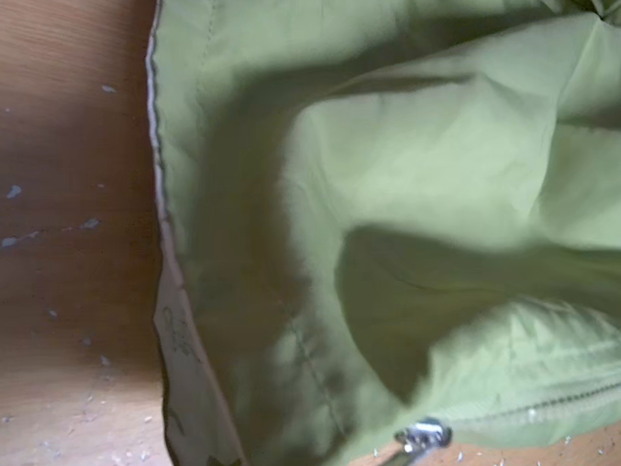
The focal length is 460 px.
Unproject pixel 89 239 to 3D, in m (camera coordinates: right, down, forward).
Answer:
(-0.078, 0.002, 0.159)

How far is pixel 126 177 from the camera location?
0.555 ft

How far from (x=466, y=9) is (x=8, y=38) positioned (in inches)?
9.45

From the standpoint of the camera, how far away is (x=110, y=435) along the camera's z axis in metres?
0.157

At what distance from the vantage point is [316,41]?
0.212 meters

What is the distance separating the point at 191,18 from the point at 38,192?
0.086 metres

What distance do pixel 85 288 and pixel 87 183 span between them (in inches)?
1.35

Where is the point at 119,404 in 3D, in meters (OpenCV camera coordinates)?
(-0.068, 0.057, 0.160)

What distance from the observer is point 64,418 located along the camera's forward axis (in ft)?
0.488

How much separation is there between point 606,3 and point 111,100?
13.35 inches

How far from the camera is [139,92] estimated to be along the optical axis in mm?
175

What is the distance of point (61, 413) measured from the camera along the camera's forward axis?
0.148m

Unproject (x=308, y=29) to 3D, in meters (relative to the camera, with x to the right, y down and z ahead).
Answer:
(-0.001, -0.085, 0.211)

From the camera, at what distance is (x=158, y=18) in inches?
6.87

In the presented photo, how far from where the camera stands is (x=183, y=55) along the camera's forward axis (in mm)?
177

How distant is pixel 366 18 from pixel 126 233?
152 mm

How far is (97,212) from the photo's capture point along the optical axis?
0.161 metres
